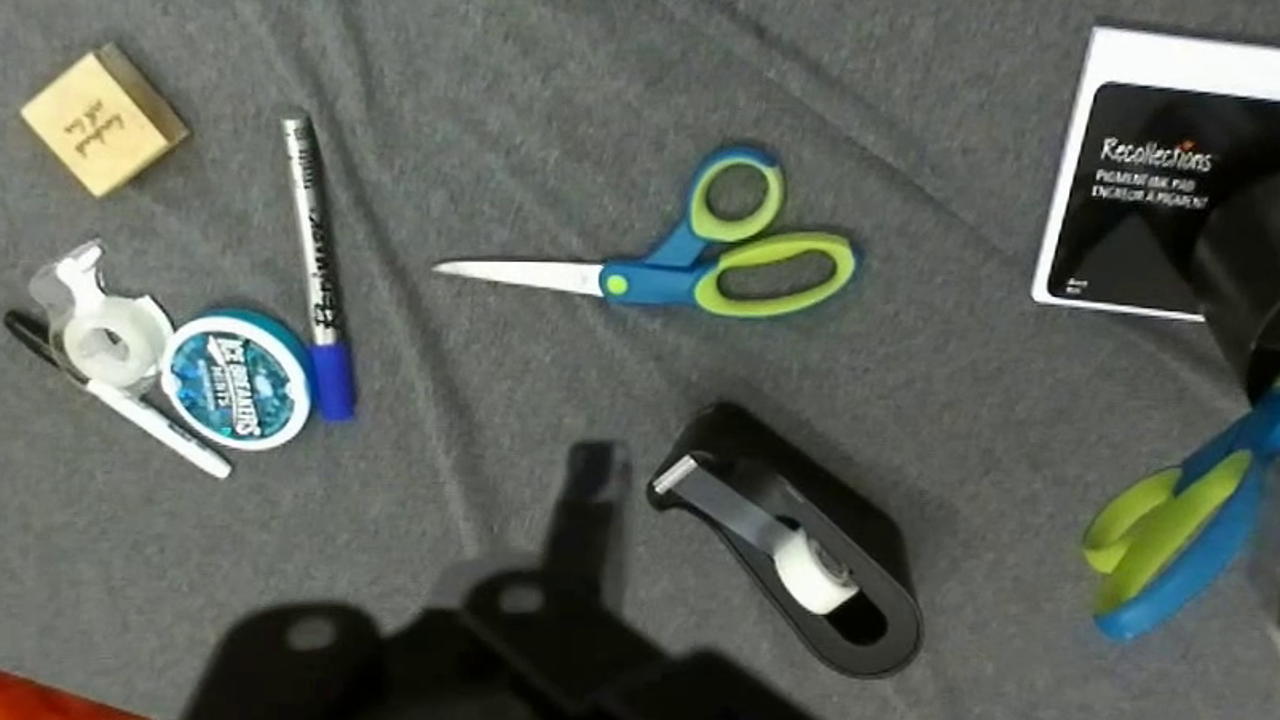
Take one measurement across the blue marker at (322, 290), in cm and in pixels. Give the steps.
Actual size ~ 15.9 cm
Opposite edges: (301, 116), (338, 420)
Apparent size = sqrt((338 - 301)**2 + (420 - 116)**2) = 306 px
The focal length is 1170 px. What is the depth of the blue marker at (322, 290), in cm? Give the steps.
Depth = focal length * actual size / apparent size = 1170 * 15.9 / 306 = 60.8 cm
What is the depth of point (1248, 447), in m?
0.41
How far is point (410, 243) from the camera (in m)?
0.57
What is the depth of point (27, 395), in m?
0.64
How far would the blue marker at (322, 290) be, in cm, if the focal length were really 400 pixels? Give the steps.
Depth = focal length * actual size / apparent size = 400 * 15.9 / 306 = 20.8 cm
